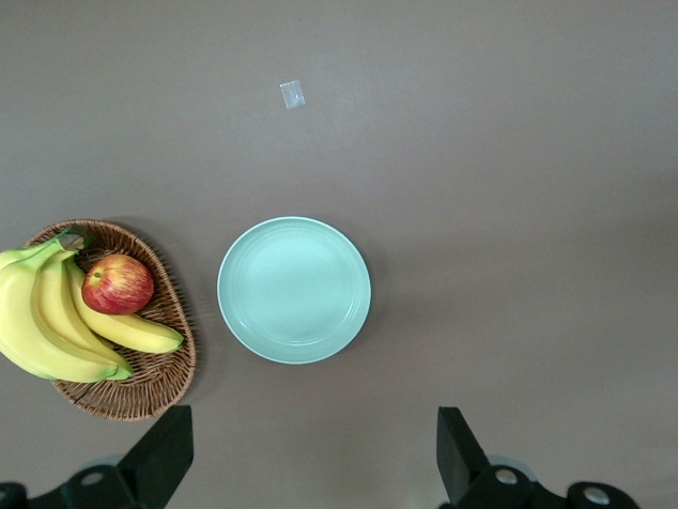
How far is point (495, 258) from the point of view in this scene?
551 mm

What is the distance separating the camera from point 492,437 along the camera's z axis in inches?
23.74

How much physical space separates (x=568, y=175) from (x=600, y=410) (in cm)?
34.6

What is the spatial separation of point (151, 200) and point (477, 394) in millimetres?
521

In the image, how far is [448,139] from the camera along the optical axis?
1.712 feet

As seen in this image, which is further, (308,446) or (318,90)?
(308,446)

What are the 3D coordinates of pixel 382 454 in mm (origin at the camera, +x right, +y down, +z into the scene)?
(64, 298, 609)

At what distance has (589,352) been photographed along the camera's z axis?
0.58 metres

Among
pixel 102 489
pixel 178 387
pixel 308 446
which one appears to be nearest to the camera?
pixel 102 489

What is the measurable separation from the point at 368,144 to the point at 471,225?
170 mm

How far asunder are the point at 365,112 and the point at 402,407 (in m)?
0.41

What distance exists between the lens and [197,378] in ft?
1.92

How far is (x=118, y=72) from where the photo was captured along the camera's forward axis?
1.664ft

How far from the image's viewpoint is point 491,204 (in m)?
0.54

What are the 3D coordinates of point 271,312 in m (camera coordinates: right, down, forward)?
(-0.092, 0.079, 0.560)

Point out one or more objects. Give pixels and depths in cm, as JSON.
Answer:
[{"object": "pale mint plate", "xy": [295, 290], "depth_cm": 55.5}, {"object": "red-yellow apple", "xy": [118, 283], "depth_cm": 48.1}, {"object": "small pale tag", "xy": [293, 94], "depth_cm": 51.2}, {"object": "brown wicker basket", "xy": [158, 387], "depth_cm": 56.9}]

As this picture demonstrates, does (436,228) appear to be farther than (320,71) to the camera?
Yes

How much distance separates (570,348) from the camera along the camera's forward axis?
57.6cm
